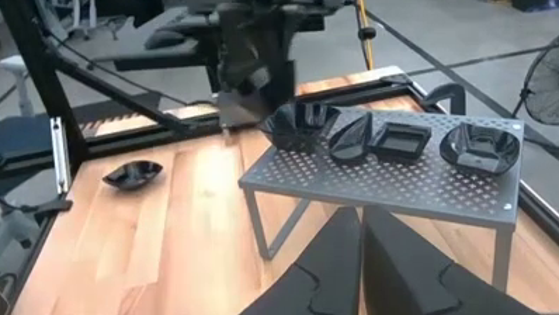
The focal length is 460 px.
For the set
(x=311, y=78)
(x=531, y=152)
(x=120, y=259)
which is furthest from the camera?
(x=311, y=78)

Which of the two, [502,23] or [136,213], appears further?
[502,23]

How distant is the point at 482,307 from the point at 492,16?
445.1 centimetres

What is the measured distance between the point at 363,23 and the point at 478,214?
120.7 centimetres

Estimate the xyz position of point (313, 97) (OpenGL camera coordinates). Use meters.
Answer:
(0.081, 0.139, -1.052)

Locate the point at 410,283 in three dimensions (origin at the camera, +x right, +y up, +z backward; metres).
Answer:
(0.020, -0.019, -0.067)

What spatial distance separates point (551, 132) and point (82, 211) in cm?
223.6

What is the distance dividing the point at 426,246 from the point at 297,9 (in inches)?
18.58

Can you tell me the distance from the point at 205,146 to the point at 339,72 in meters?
2.32

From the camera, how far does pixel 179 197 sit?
0.81 metres

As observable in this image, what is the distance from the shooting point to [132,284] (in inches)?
25.40

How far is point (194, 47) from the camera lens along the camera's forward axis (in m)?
1.34

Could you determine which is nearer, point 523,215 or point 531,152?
point 523,215

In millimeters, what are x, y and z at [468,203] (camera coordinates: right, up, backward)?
(198, -48, -462)

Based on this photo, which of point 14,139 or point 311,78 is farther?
point 311,78

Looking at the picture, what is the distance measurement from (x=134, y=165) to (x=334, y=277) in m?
0.86

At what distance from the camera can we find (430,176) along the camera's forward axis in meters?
0.50

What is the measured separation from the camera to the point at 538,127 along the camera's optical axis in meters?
2.27

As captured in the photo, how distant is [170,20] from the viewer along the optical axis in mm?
1511

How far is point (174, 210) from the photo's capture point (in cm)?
77.8

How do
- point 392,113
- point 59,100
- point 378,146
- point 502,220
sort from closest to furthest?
1. point 502,220
2. point 378,146
3. point 392,113
4. point 59,100

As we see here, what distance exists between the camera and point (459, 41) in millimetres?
3473

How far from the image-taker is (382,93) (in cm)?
100.5
